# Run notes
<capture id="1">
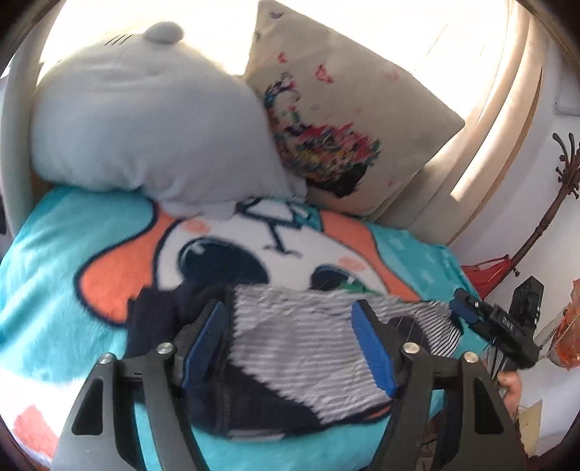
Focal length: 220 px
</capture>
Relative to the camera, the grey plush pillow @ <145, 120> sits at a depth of 166 millimeters.
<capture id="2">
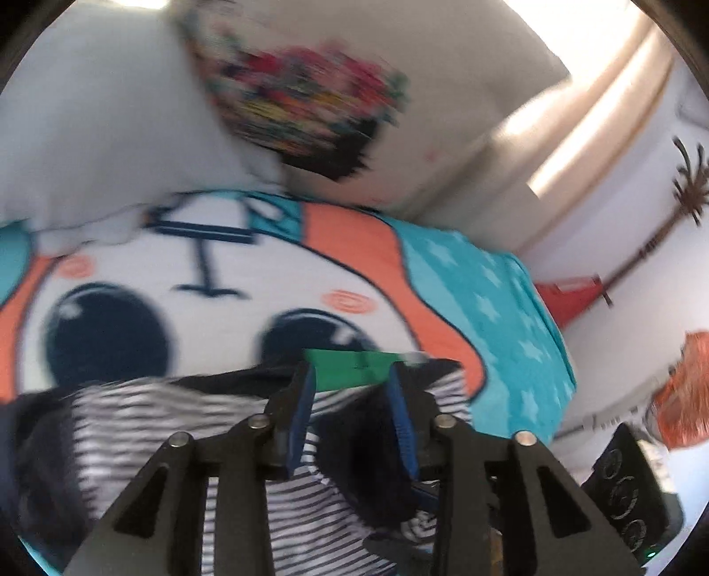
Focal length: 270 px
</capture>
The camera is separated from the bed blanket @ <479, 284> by 426 millimeters.
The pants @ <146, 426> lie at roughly 92 millimeters from the camera.
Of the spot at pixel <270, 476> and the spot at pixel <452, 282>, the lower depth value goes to the spot at pixel <270, 476>.
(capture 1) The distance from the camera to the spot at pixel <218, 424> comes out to 104 millimeters.
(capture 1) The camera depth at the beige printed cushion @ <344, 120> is 259 millimeters.
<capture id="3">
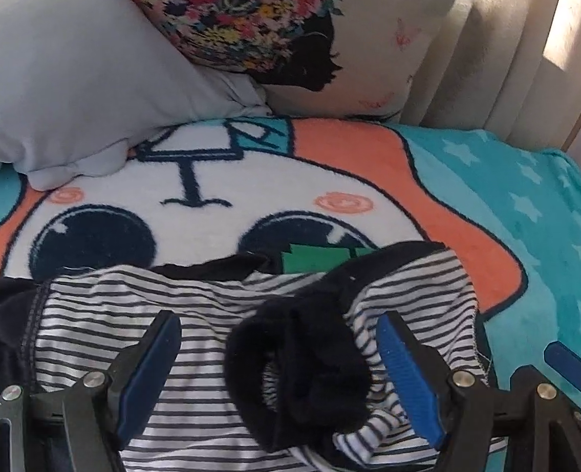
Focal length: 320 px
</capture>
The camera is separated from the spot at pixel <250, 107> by 324 millimeters.
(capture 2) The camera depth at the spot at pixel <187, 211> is 200 millimeters.
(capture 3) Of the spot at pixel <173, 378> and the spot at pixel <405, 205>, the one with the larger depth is the spot at pixel <405, 205>.
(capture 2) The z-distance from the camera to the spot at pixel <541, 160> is 374 millimeters.
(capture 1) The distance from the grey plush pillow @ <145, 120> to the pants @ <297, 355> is 271 millimeters.
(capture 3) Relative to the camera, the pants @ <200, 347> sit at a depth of 145 millimeters.
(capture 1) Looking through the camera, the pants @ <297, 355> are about 177 millimeters away.
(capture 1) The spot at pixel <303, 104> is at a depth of 248 millimeters.
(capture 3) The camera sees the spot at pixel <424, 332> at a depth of 156 millimeters.
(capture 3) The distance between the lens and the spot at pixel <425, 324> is 158 millimeters.
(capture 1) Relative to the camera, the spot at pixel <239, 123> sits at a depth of 232 millimeters.
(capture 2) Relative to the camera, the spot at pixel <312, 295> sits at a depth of 226 millimeters.
